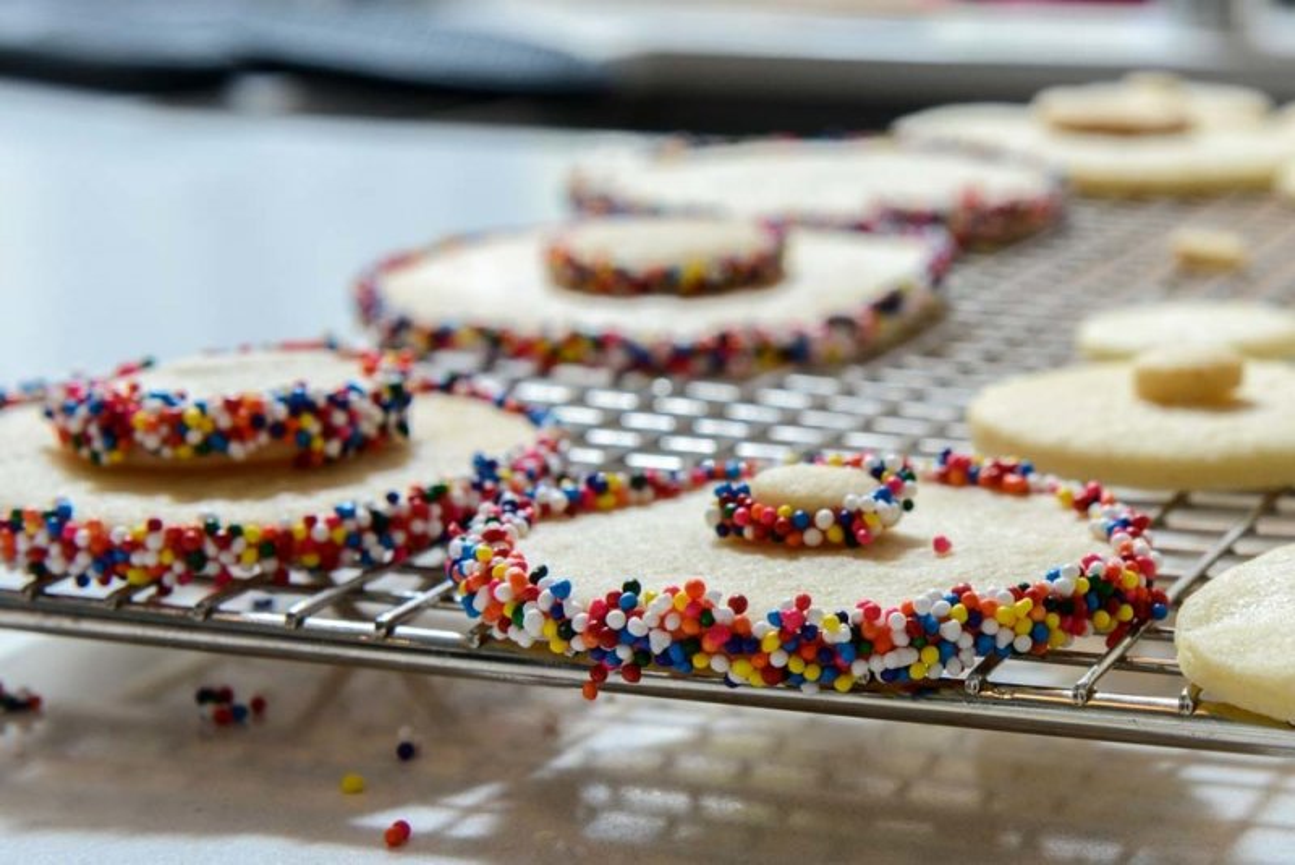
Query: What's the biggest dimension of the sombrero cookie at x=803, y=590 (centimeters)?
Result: About 6.7 cm.
